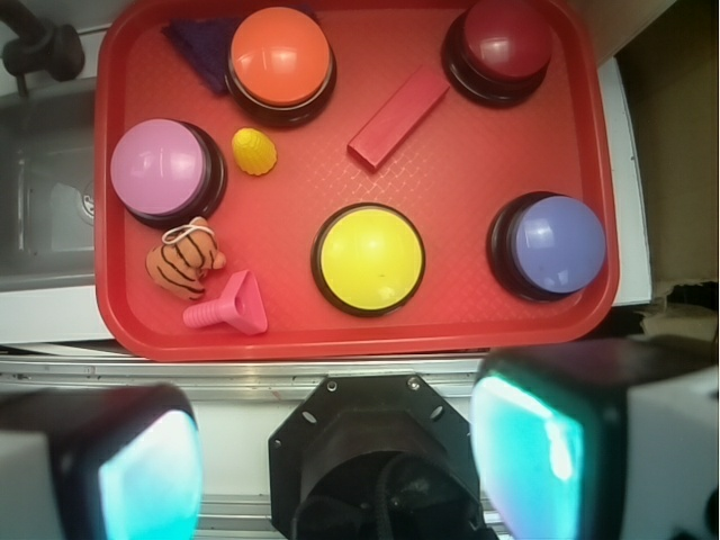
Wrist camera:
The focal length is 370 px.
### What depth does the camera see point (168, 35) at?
29.7 cm.

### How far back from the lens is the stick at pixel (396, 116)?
28.7 cm.

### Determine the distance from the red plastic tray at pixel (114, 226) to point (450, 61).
29.8 cm.

